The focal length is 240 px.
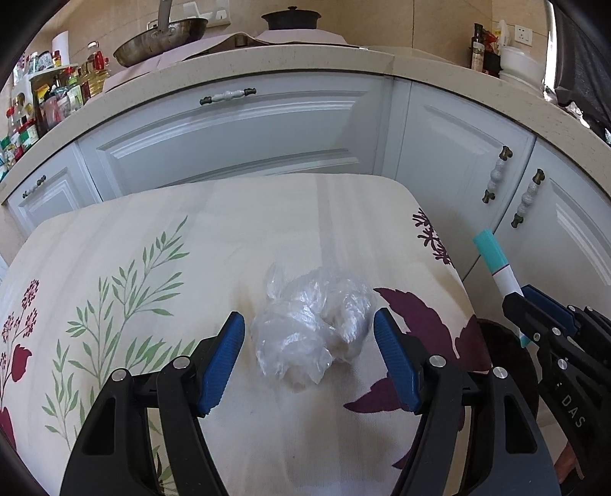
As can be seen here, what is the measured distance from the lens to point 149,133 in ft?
1.224

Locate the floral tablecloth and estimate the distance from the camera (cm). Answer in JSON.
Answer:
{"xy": [152, 237], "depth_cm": 19.6}

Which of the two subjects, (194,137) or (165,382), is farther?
(194,137)

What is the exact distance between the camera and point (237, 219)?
0.687 ft

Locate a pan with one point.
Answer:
(160, 38)

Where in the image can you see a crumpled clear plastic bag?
(311,324)

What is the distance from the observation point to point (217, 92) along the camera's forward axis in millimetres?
371

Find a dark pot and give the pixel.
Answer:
(291, 18)

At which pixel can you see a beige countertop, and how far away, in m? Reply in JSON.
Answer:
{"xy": [267, 57], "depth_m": 0.339}

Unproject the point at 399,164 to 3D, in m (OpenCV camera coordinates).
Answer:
(0.252, -0.255, 0.583)

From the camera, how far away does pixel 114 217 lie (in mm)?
226

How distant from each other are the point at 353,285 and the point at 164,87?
504 millimetres

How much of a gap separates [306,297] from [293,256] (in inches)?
2.68

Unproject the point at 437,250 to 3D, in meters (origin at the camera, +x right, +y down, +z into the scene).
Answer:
(0.111, -0.005, 0.179)

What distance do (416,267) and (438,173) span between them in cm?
41.1

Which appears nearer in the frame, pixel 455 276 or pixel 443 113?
pixel 455 276

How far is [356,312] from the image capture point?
0.113m

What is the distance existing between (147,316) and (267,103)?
48.0 cm

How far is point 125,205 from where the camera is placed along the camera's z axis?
0.799ft

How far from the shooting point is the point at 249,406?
0.341 ft

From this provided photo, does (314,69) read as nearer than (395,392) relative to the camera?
No

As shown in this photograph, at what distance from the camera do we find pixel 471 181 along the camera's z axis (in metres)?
0.372
